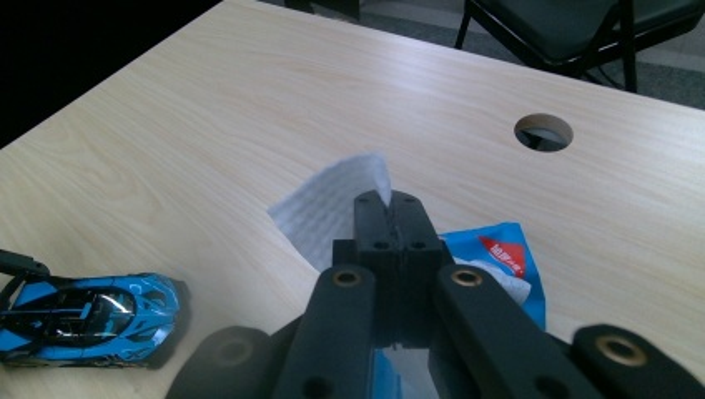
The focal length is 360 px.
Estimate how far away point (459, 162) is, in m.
0.325
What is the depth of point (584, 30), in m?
0.777
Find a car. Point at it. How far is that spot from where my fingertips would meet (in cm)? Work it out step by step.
Where the fingertips would meet: pixel (380, 220), depth: about 11.2 cm
Car: pixel (97, 321), depth: about 26.0 cm
Ahead = object depth - fingertip depth = 26.0 - 11.2 = 14.8 cm
Right of the fingertips: about -19.4 cm
Down from the fingertips: about 8.3 cm
Total distance = sqrt(ahead^2 + right^2 + down^2) = sqrt(14.8^2 + (-19.4)^2 + 8.3^2) = 25.8 cm
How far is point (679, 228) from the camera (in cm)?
25.7
